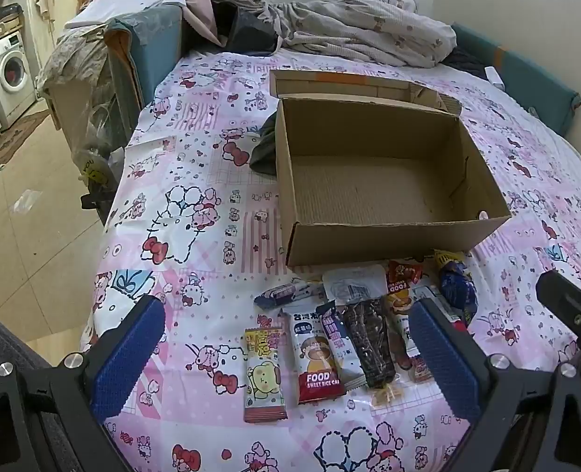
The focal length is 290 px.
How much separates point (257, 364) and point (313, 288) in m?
0.101

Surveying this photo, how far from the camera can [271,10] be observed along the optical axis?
1067 mm

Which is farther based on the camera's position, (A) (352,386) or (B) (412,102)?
(B) (412,102)

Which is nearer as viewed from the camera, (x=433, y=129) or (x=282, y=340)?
(x=282, y=340)

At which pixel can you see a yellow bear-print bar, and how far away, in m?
(265, 375), 0.246 m

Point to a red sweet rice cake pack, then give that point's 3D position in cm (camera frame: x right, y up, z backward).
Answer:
(316,357), at (2.4, -11.1, -24.7)

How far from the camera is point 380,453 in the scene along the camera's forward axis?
0.199 m

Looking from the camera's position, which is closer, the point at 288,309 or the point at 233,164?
the point at 288,309

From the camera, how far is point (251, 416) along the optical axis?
0.217m

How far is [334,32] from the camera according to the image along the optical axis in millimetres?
903

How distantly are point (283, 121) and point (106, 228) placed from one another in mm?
306

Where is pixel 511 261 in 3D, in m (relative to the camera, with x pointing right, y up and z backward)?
(0.335, -0.045, -0.342)

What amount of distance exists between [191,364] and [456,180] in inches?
17.28

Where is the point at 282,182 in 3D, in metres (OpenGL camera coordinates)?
(-0.009, 0.062, -0.330)

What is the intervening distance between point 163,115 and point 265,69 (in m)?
0.378

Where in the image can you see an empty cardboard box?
[378, 178]

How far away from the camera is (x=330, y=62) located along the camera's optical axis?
860 mm

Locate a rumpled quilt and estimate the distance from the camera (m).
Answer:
(358, 25), 0.882 m

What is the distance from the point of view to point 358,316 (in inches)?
10.92

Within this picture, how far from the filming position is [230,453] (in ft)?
0.633

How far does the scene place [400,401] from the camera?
0.759ft

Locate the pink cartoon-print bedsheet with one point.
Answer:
[189, 206]

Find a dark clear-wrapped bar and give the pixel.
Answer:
[371,346]
